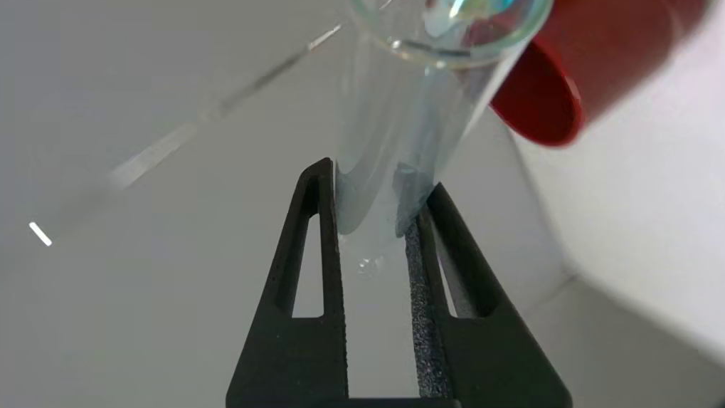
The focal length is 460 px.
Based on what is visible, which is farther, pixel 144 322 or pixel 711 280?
pixel 144 322

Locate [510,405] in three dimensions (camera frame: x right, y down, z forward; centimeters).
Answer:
(2.1, 2.9, 6.8)

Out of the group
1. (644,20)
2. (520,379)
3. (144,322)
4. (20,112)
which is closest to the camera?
(520,379)

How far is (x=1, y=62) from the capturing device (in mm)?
322

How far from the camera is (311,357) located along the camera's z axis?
75 millimetres

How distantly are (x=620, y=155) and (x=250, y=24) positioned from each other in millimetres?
314

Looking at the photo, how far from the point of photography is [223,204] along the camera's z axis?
41.3cm

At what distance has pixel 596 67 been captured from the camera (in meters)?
0.219

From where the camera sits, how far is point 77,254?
384mm

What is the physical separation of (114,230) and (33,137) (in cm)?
9.9

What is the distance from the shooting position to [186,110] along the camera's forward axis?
37.7cm

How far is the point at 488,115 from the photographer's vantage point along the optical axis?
1.579 feet

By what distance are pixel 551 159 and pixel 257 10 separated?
0.306m

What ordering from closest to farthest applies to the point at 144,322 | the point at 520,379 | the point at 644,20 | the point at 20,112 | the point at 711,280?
the point at 520,379 → the point at 644,20 → the point at 20,112 → the point at 711,280 → the point at 144,322

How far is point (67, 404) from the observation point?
0.425 meters

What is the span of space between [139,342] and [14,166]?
0.193 m

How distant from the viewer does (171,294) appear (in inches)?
16.68

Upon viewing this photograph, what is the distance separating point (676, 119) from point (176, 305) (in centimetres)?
42.4

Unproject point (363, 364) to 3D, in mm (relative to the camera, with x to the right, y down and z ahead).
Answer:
(1, 181, 525)

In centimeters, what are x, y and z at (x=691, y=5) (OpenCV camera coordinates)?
(16.1, -9.8, 23.3)

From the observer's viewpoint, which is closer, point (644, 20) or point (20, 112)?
point (644, 20)

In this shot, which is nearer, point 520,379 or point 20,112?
point 520,379
